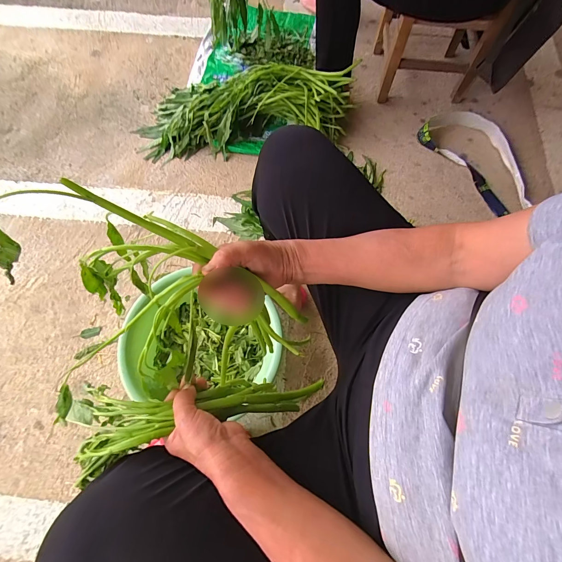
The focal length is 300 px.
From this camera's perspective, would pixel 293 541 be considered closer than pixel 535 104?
Yes

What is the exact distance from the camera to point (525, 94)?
1077 mm

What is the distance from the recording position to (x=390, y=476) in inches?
10.22

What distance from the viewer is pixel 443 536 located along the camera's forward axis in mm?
233

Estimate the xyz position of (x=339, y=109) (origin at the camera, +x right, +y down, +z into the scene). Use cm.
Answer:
(17.6, -51.7, 90.5)

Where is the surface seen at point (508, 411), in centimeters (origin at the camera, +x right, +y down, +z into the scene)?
(15.6, 8.9, 20.5)

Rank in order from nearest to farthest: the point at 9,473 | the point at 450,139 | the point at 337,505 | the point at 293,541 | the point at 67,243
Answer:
the point at 293,541, the point at 337,505, the point at 9,473, the point at 67,243, the point at 450,139

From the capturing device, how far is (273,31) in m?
1.046

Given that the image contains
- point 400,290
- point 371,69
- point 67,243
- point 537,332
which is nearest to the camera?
point 537,332

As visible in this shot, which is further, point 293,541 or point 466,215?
point 466,215

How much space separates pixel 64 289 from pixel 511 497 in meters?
0.940

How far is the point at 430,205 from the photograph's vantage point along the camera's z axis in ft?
3.012

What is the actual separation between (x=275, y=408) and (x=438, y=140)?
3.319 ft

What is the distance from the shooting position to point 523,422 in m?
0.195

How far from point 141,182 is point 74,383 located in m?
0.569

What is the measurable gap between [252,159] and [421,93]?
670 mm

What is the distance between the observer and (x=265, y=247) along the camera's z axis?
344mm

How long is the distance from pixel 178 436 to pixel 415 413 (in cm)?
24.2

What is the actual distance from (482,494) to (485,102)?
1.315 m

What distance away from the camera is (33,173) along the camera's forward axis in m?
0.869

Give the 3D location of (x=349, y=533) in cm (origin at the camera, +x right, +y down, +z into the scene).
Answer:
(6.3, 23.1, 27.4)

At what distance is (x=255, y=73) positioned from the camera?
83.3 cm
